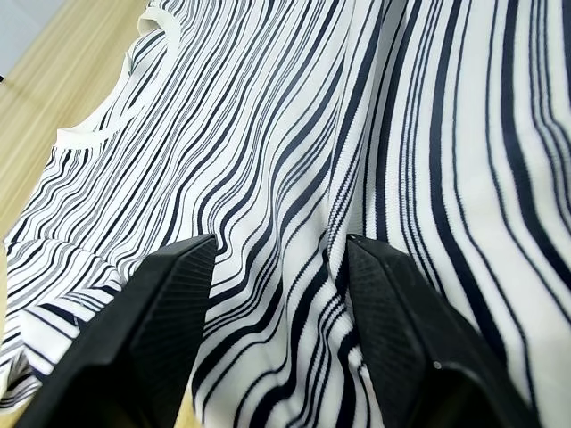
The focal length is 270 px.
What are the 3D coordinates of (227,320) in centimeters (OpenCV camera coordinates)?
(-2.4, 3.6, 10.5)

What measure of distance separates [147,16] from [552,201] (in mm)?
398

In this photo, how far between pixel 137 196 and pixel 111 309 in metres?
0.153

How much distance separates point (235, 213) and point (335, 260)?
69mm

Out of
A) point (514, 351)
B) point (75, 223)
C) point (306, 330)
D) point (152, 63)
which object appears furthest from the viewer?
point (152, 63)

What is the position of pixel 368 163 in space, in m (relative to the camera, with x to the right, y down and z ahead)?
(0.031, -0.026, 0.106)

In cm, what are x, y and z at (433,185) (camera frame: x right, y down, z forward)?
(5.1, -1.5, 9.4)

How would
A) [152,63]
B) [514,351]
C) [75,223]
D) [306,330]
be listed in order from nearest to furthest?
[514,351] < [306,330] < [75,223] < [152,63]

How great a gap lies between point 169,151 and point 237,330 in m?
0.147

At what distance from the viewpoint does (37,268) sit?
0.623 ft

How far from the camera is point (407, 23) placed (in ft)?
0.404

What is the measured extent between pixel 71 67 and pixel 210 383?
44.7 centimetres

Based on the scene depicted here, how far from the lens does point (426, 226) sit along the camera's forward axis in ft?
0.298

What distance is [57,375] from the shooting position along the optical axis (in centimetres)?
4.8

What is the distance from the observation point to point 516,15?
0.100 metres

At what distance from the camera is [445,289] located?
0.080m

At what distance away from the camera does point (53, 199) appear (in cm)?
23.1

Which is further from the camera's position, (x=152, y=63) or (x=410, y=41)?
(x=152, y=63)

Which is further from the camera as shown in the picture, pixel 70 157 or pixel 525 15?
pixel 70 157

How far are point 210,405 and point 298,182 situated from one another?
8.9 cm

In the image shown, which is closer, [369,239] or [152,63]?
[369,239]

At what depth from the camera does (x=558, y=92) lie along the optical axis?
0.281ft

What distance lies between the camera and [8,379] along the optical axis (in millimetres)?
141
